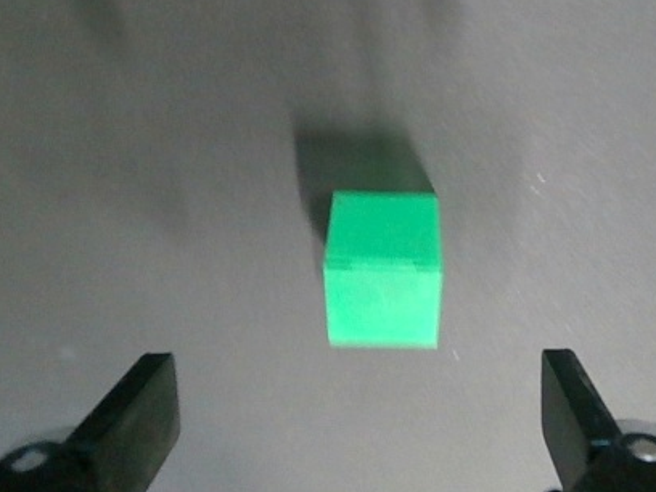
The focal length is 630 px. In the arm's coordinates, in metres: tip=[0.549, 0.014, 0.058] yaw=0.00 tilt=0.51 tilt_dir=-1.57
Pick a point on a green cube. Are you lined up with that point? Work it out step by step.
Green cube: at (381, 270)
Spot straight below the gripper: (365, 306)
Gap right in the picture ≈ 0.006 m
Gap up in the picture ≈ 0.014 m
Picture right, in the arm's axes = (cos(yaw), sin(yaw)) = (cos(0.00), sin(0.00)) = (1.000, 0.000)
Picture up, in the arm's axes = (-sin(yaw), cos(yaw)) = (0.000, 1.000)
Move = gap right · picture right + gap up · picture up = 0.006 · (1.000, 0.000) + 0.014 · (0.000, 1.000) = (0.006, 0.014) m
New position = tip + move = (0.549, 0.014) + (0.006, 0.014) = (0.555, 0.028) m
Length of the move = √(0.006² + 0.014²) = 0.015 m
Lined up (within 0.02 m)? 0.015 < 0.02, so yes
